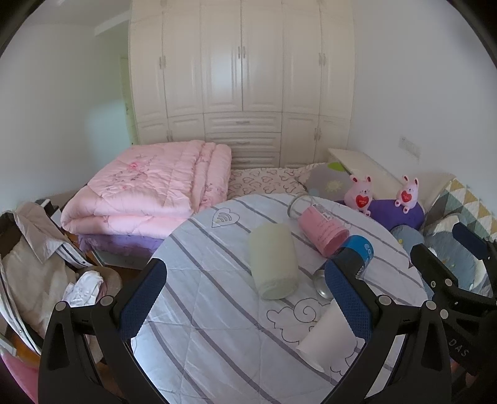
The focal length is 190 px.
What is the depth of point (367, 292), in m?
0.070
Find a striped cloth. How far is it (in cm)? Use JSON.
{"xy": [213, 342], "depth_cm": 20.8}
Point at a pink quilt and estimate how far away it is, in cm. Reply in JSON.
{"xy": [145, 192], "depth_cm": 81.5}
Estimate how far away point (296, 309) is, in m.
0.250
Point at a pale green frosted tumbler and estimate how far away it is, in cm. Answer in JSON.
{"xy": [273, 257], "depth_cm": 26.4}
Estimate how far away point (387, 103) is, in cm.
107.4
